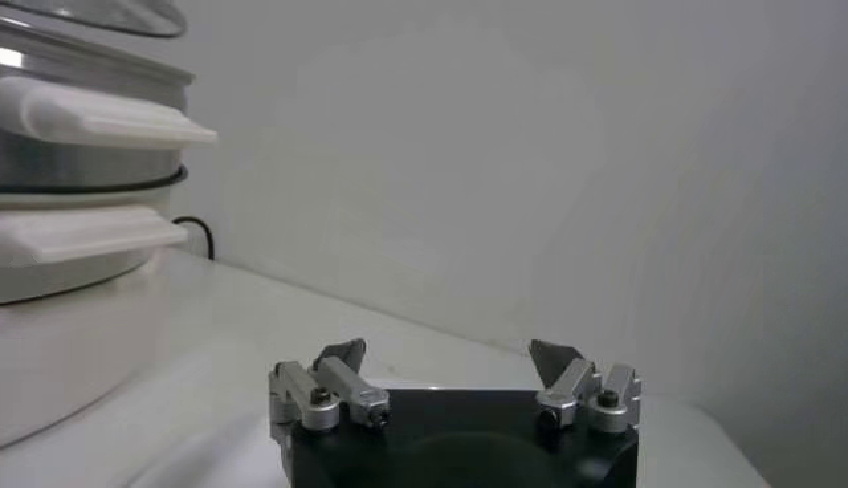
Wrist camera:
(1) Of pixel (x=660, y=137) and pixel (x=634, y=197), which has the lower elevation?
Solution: pixel (x=634, y=197)
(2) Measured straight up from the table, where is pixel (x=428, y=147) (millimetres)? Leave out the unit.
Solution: 209
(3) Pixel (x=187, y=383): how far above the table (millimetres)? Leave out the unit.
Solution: 0
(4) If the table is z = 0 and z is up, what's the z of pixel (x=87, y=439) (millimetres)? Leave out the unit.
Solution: 0
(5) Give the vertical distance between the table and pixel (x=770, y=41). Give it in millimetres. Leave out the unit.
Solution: 381
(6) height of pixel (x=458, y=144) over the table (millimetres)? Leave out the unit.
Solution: 220
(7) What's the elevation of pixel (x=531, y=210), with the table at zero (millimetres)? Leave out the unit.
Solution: 169
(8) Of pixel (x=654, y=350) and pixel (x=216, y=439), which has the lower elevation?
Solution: pixel (x=216, y=439)
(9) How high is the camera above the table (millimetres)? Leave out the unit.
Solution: 219
